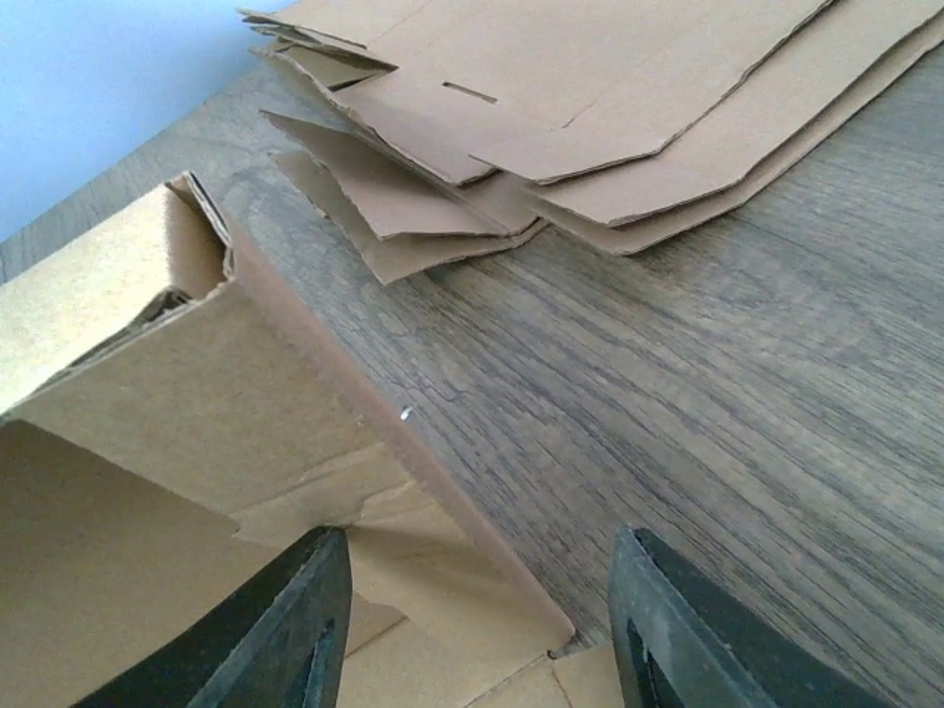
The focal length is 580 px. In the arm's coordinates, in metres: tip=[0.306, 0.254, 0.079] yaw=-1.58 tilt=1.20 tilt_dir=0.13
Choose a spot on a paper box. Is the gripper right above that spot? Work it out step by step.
Paper box: at (185, 412)
Spot straight below the gripper: (572, 663)
Offset right in the image ≈ -0.021 m
Offset up in the image ≈ 0.003 m
Image right, in the arm's axes = (cos(yaw), sin(yaw)) = (cos(-1.58), sin(-1.58)) = (-0.009, -1.000)
Image up, in the arm's axes = (-sin(yaw), cos(yaw)) = (1.000, -0.009)
Move = offset right × image right + offset up × image up = -0.021 × (-0.009, -1.000) + 0.003 × (1.000, -0.009) = (0.003, 0.021) m
Target = tip + move = (0.306, 0.254) + (0.003, 0.021) = (0.309, 0.275) m
Length of the move = √(0.003² + 0.021²) = 0.021 m
Lined up (within 0.02 m)? 0.021 ≥ 0.02, so no
